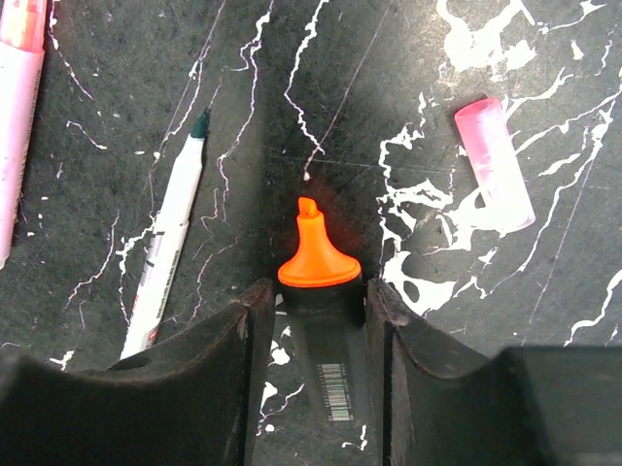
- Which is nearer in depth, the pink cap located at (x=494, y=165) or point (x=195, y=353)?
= point (x=195, y=353)
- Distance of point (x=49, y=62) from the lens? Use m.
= 0.128
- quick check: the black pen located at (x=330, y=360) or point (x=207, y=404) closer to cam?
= point (x=207, y=404)
